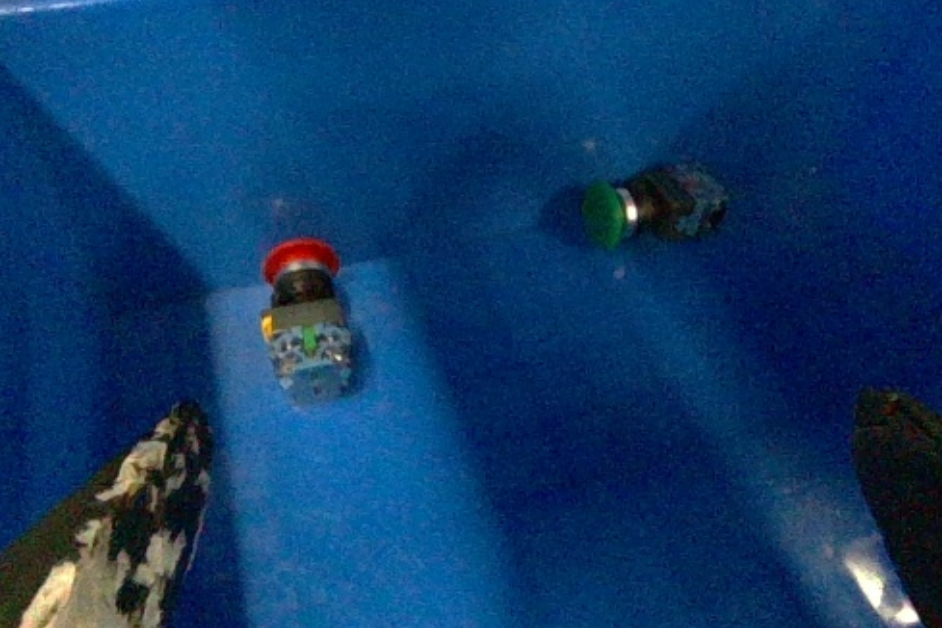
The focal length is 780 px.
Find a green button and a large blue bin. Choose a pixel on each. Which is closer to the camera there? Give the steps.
Green button: at (605, 222), depth ≈ 41.9 cm
Large blue bin: at (580, 482), depth ≈ 33.6 cm
Comparison: 33.6 < 41.9
Closer: large blue bin
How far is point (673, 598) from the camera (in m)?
0.303
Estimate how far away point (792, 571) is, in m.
0.312
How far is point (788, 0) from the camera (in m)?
0.392
